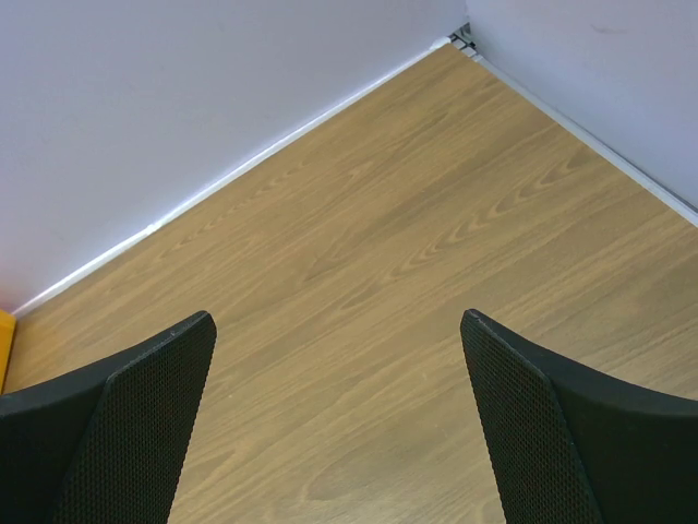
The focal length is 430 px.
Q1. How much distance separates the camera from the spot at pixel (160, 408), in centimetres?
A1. 10.9 cm

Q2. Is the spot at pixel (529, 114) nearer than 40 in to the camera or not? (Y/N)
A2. Y

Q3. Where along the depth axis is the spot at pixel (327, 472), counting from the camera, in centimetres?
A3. 34.3 cm

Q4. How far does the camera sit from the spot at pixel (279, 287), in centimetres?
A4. 47.3 cm

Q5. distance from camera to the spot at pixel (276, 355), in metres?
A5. 0.426 m

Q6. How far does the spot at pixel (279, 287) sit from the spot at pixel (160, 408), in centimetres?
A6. 36.6 cm

